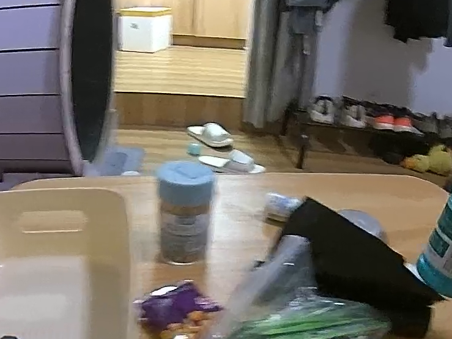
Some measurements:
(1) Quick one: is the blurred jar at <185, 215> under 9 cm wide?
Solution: yes
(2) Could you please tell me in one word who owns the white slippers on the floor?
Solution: Unknown
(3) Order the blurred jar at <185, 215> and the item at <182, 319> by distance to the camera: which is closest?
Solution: The item at <182, 319> is closer to the camera.
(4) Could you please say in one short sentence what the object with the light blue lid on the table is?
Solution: It is a jar with a light blue lid.
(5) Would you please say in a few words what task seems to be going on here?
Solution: Possibly tidying items on a table
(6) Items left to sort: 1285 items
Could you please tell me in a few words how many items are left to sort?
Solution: 1285 items
